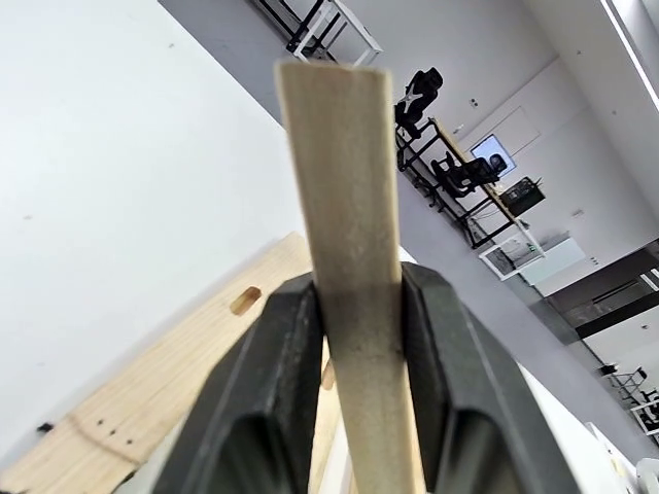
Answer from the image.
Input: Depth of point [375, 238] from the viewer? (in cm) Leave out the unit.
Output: 7.3
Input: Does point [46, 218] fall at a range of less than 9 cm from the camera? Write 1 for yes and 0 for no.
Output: 0
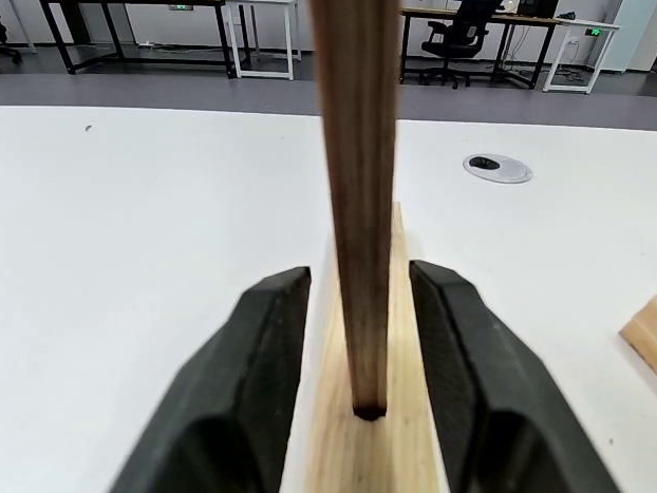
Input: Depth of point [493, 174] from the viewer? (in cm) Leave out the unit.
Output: 30.3
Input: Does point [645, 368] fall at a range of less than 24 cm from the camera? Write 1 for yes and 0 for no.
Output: 1
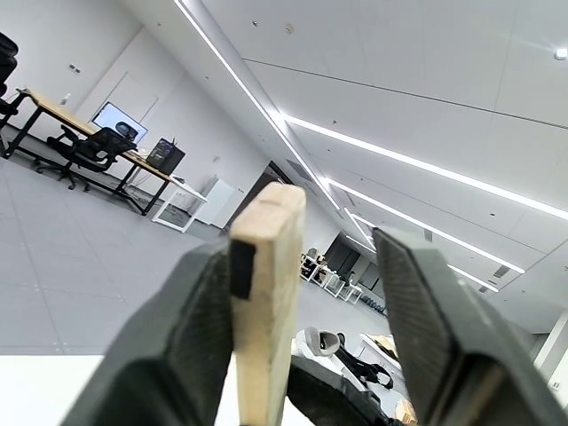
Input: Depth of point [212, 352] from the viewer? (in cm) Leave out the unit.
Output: 6.8
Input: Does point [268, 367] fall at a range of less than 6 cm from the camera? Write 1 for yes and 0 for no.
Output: 0
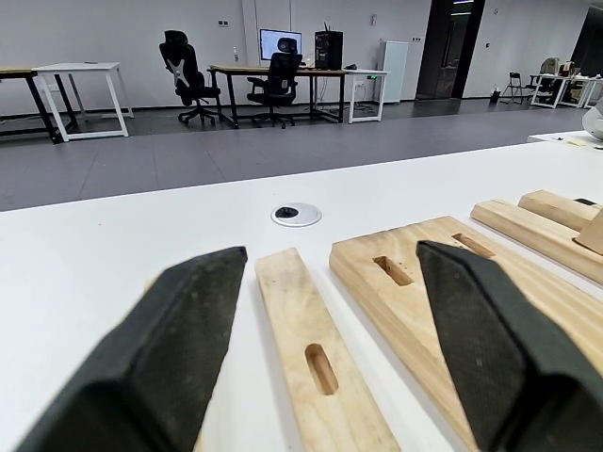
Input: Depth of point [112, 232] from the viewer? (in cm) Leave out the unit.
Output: 31.1
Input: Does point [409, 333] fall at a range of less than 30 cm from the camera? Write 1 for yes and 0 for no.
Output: 1
